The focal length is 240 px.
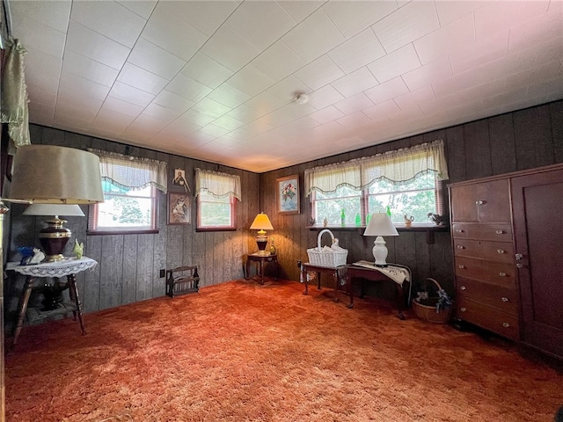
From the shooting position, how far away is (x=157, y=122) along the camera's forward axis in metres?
2.64

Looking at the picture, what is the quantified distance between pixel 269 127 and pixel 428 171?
206cm

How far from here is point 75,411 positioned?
4.56 feet

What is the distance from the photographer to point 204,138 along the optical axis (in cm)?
314

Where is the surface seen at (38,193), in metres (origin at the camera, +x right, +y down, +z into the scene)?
(-0.95, -0.07, 0.92)

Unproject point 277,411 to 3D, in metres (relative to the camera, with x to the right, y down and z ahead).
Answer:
(-0.02, 1.16, 1.36)

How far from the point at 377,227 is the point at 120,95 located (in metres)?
2.98

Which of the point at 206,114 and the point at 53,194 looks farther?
the point at 206,114

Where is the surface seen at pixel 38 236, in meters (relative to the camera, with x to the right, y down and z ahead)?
(-2.68, 0.28, 2.60)

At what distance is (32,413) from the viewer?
137 cm

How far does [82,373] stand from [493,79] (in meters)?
3.90

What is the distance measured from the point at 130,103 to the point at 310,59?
1709mm

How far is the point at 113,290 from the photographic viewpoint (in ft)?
10.1

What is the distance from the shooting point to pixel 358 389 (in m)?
1.54

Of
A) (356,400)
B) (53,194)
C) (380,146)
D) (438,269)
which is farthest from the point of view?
(380,146)

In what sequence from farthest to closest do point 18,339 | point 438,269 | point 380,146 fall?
point 380,146 > point 438,269 > point 18,339

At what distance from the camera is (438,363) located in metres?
1.80

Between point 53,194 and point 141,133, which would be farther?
point 141,133

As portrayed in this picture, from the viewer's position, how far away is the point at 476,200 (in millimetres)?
2225

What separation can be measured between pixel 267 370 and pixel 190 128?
2.61 m

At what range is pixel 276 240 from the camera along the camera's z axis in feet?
15.5

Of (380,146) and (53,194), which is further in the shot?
(380,146)

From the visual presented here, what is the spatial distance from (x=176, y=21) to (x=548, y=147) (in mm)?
3337
